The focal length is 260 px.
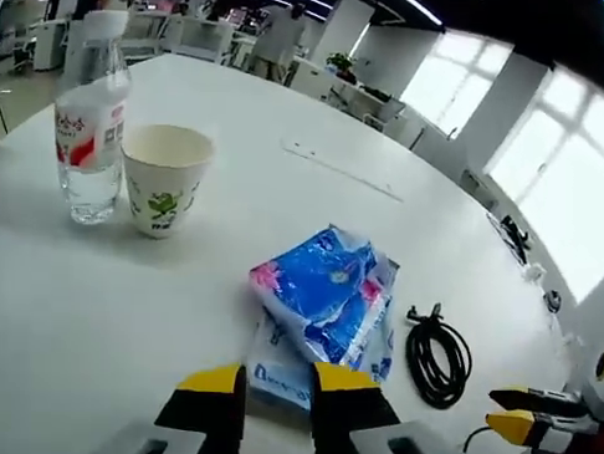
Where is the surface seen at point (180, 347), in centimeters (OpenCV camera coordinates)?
(-8.4, 8.4, 15.6)

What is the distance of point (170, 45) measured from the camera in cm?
182.0

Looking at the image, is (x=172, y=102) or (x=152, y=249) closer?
(x=152, y=249)

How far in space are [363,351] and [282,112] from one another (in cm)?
57.3

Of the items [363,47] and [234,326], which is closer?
[234,326]

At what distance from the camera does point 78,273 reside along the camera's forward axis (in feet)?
0.488

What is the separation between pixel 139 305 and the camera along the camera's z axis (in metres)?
0.161

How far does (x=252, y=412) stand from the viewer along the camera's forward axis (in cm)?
14.6

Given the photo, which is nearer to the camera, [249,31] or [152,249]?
[152,249]

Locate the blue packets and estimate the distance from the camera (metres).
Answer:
(326, 312), 0.191 metres

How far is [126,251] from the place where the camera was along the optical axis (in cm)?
18.4

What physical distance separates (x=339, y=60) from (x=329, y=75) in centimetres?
56.4

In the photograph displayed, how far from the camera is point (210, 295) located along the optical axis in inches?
7.77

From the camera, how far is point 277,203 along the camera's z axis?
1.073 feet

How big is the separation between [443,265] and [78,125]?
539 millimetres

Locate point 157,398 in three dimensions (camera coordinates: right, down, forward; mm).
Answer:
(-91, 109, 122)

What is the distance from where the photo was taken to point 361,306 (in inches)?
9.51

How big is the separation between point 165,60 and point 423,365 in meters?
0.990

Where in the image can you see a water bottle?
(91, 129)
